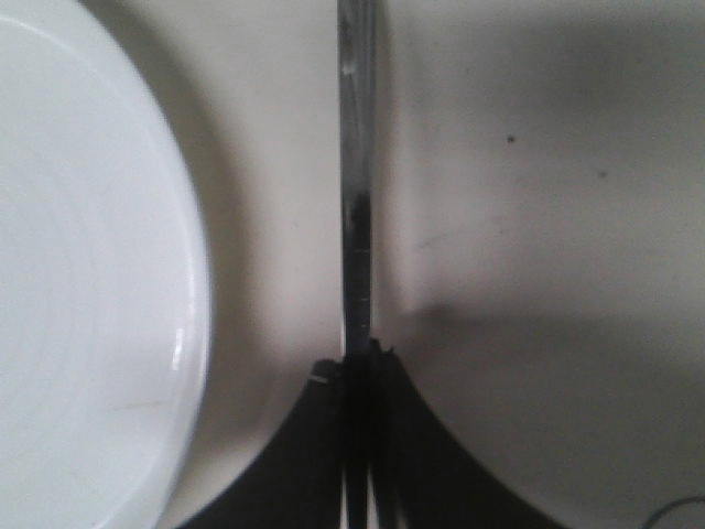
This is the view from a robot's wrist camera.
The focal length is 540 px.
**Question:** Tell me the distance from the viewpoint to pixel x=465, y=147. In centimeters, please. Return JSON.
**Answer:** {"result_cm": 12.8}

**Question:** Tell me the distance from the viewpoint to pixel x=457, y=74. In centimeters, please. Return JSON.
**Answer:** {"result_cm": 12.9}

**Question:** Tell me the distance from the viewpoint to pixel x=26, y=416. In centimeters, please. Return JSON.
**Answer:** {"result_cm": 14.8}

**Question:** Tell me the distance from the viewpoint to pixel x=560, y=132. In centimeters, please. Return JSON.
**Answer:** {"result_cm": 12.5}

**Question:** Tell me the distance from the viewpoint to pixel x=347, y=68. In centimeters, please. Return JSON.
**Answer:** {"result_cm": 13.3}

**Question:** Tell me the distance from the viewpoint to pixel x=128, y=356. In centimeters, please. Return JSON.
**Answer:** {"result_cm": 14.1}

